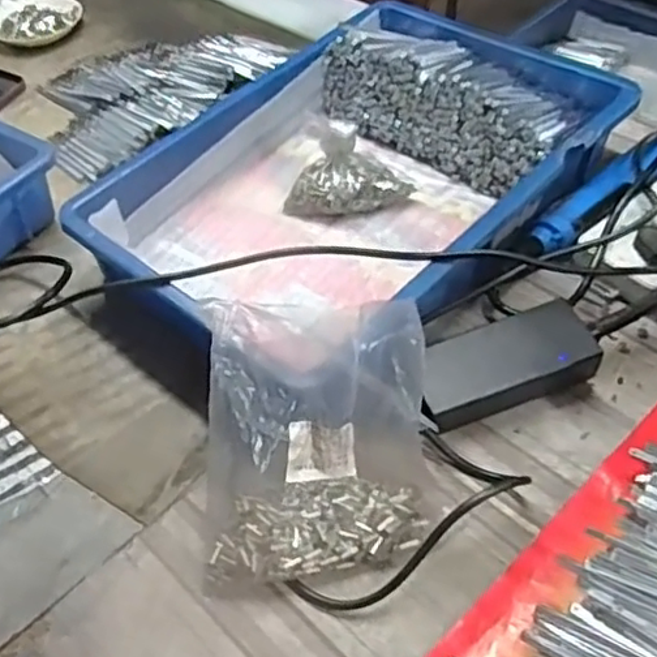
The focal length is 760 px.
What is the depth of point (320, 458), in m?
0.42
